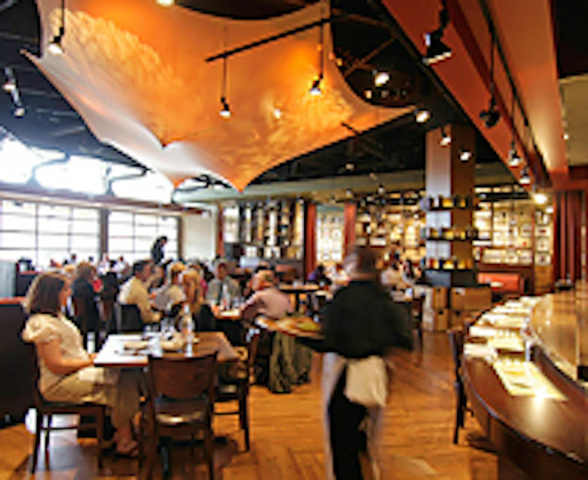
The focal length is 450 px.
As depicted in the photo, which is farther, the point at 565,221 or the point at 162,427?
the point at 565,221

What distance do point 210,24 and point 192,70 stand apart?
814 mm

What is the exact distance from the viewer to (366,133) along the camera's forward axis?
10148mm

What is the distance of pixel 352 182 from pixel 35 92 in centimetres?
887

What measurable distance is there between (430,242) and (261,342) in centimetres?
534

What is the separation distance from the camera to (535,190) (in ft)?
35.5

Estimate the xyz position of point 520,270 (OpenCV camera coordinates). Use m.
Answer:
(6.94, 0.94, 13.84)

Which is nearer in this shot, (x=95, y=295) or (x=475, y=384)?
(x=475, y=384)

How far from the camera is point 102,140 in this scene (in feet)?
28.2

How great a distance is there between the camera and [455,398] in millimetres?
4852

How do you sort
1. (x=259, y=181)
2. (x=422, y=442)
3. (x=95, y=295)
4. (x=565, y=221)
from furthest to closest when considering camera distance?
(x=259, y=181), (x=565, y=221), (x=95, y=295), (x=422, y=442)

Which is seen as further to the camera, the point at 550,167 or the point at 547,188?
the point at 547,188

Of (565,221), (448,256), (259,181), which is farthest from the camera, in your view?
(259,181)

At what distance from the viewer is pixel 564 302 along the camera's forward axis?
529 cm

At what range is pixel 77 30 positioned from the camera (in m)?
4.70

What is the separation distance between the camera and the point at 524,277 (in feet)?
45.2

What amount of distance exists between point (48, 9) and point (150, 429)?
398 cm

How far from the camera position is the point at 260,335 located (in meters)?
5.07

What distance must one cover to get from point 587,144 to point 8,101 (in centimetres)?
1207

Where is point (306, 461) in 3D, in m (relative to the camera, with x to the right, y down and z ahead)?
(0.10, 1.64, 3.35)

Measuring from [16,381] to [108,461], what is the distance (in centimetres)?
141

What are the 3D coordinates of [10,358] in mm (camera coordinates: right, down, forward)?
(-2545, 1061, 4059)

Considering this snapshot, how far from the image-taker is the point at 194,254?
20.7 m
